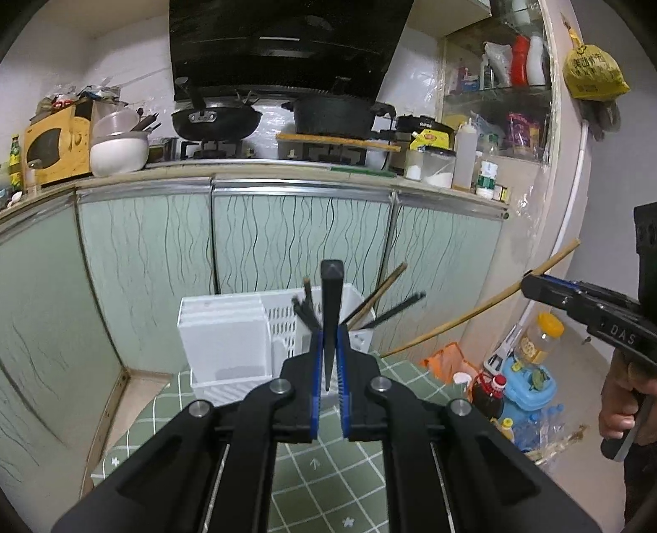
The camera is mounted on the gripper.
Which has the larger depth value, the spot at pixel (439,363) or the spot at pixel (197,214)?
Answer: The spot at pixel (439,363) lies farther out.
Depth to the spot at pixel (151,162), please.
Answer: I'd say 63.0 cm.
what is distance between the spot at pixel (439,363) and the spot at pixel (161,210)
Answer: Roughly 93.7 cm.
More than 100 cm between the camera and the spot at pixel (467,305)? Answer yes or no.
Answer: no
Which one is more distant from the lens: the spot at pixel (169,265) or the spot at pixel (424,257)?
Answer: It would be the spot at pixel (424,257).
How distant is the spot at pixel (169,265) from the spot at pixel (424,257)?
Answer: The distance is about 70.5 cm.
